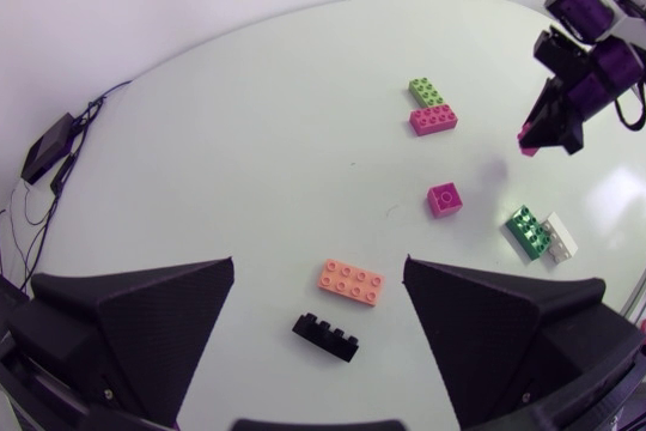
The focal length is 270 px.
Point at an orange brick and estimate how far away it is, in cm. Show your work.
Pixel: (346, 280)
Opposite edges: (322, 272), (380, 291)
Size in pixels = √((380 − 322)² + (291 − 272)²) = 61 px
Physical size ≈ 6.2 cm
Distance = focal length × physical size / size in pixels = 270 × 6.2 / 61 = 27.4 cm
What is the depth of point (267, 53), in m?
0.487
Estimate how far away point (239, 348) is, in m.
0.258
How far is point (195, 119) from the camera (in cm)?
42.8
